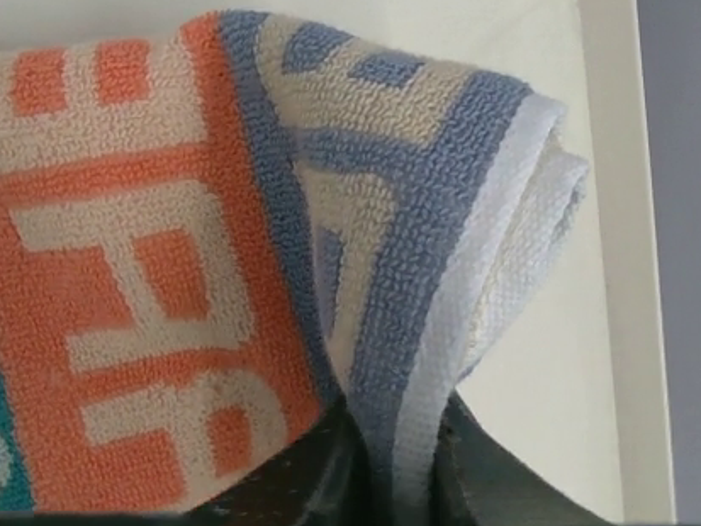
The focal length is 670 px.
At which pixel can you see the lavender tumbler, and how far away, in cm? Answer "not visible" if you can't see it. not visible
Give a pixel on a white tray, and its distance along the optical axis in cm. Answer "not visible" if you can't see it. 618,141, 25.9 cm
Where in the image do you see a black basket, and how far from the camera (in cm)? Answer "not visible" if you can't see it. not visible
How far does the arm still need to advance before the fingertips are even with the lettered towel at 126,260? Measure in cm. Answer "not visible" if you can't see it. ~2.3 cm
